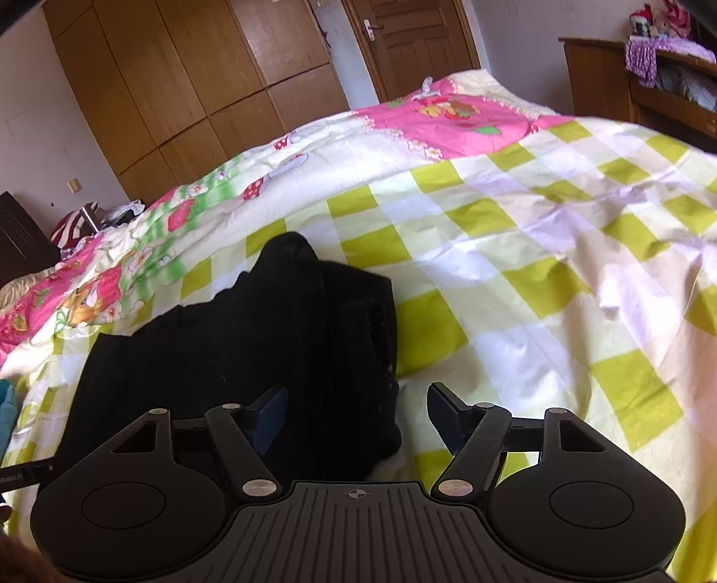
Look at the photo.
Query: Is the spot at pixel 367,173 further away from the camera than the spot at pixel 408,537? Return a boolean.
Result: true
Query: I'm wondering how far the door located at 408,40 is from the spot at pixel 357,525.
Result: approximately 281.4 centimeters
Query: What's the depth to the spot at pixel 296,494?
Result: approximately 5.5 centimeters
